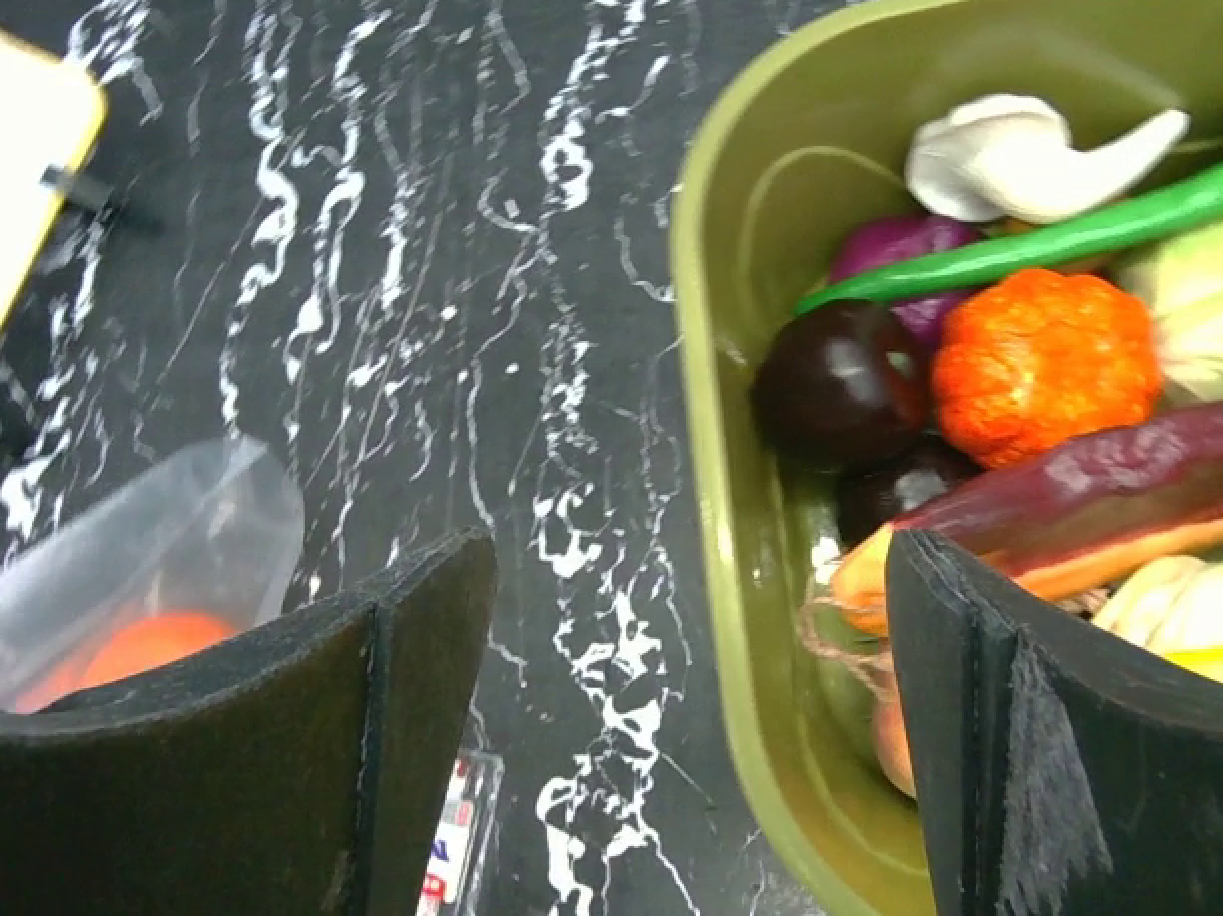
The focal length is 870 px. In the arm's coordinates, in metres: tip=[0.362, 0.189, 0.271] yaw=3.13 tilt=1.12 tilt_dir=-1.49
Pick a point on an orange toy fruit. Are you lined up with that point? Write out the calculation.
Orange toy fruit: pixel (1048, 376)
Going straight down, the gripper lands at: (769, 590)
Offset right in the picture ≈ 0.089 m
Offset up in the picture ≈ 0.070 m
Picture right, in the arm's axes = (cos(yaw), sin(yaw)) = (cos(3.13), sin(3.13)) = (-1.000, 0.012)
Picture up, in the arm's axes = (-sin(yaw), cos(yaw)) = (-0.012, -1.000)
Move = offset right × picture right + offset up × picture up = 0.089 × (-1.000, 0.012) + 0.070 × (-0.012, -1.000) = (-0.090, -0.069) m
Target = tip + move = (0.362, 0.189) + (-0.090, -0.069) = (0.272, 0.120) m
Distance to move = √((-0.090)² + (-0.069)²) = 0.113 m
Lined up (within 0.02 m)? 0.113 ≥ 0.02, so no
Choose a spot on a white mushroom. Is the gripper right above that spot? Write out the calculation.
White mushroom: pixel (996, 166)
Going straight down, the gripper lands at: (769, 590)
Offset right in the picture ≈ 0.078 m
Offset up in the picture ≈ 0.147 m
Picture right, in the arm's axes = (cos(yaw), sin(yaw)) = (cos(3.13), sin(3.13)) = (-1.000, 0.012)
Picture up, in the arm's axes = (-sin(yaw), cos(yaw)) = (-0.012, -1.000)
Move = offset right × picture right + offset up × picture up = 0.078 × (-1.000, 0.012) + 0.147 × (-0.012, -1.000) = (-0.080, -0.146) m
Target = tip + move = (0.362, 0.189) + (-0.080, -0.146) = (0.282, 0.043) m
Distance to move = √((-0.080)² + (-0.146)²) = 0.166 m
Lined up (within 0.02 m)? 0.166 ≥ 0.02, so no
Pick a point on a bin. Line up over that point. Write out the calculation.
Bin: pixel (1124, 36)
Going straight down, the gripper lands at: (769, 590)
Offset right in the picture ≈ 0.118 m
Offset up in the picture ≈ 0.175 m
Picture right, in the arm's axes = (cos(yaw), sin(yaw)) = (cos(3.13), sin(3.13)) = (-1.000, 0.012)
Picture up, in the arm's axes = (-sin(yaw), cos(yaw)) = (-0.012, -1.000)
Move = offset right × picture right + offset up × picture up = 0.118 × (-1.000, 0.012) + 0.175 × (-0.012, -1.000) = (-0.120, -0.174) m
Target = tip + move = (0.362, 0.189) + (-0.120, -0.174) = (0.242, 0.015) m
Distance to move = √((-0.120)² + (-0.174)²) = 0.211 m
Lined up to begin with (within 0.02 m)? 0.211 ≥ 0.02, so no
